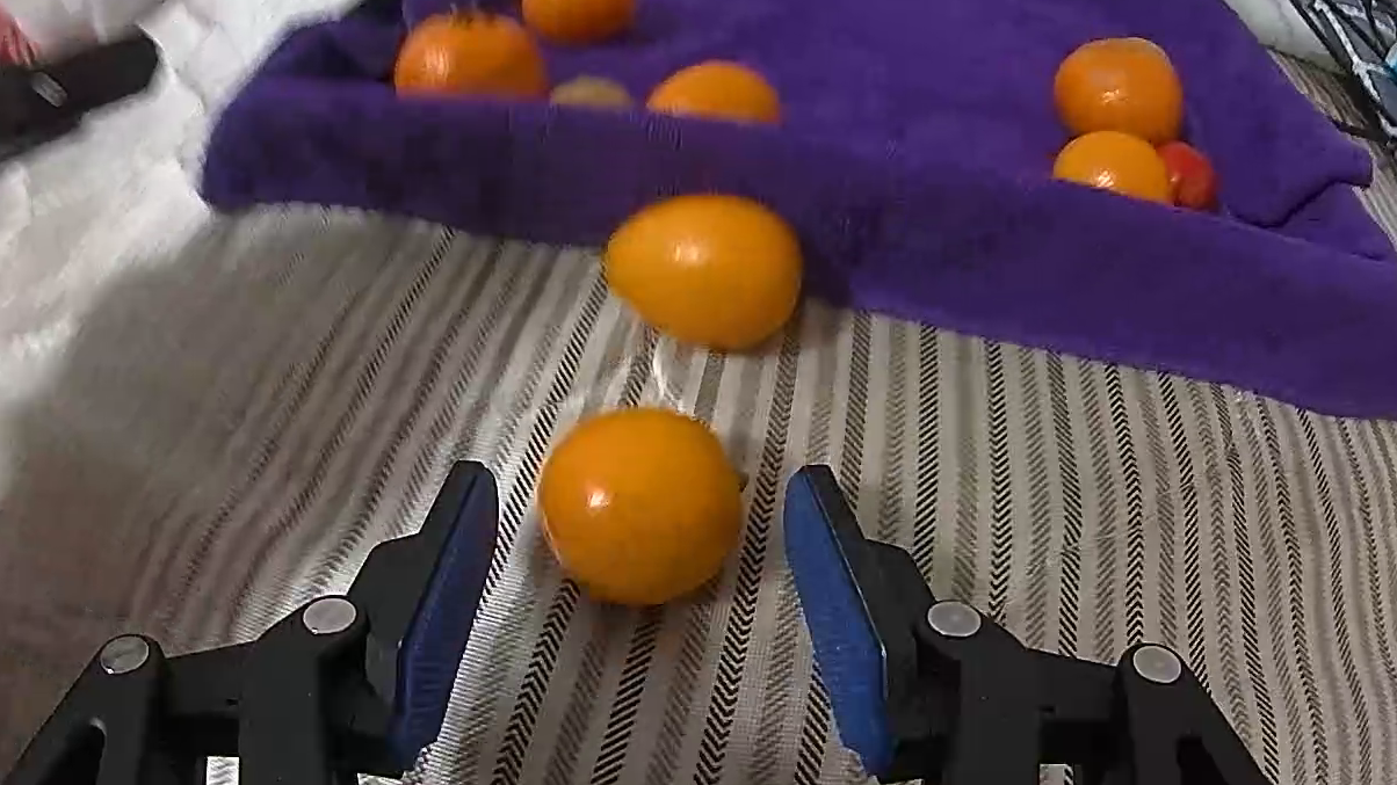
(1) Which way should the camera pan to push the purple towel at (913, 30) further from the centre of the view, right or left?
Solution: left
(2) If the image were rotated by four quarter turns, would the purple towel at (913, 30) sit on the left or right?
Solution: right
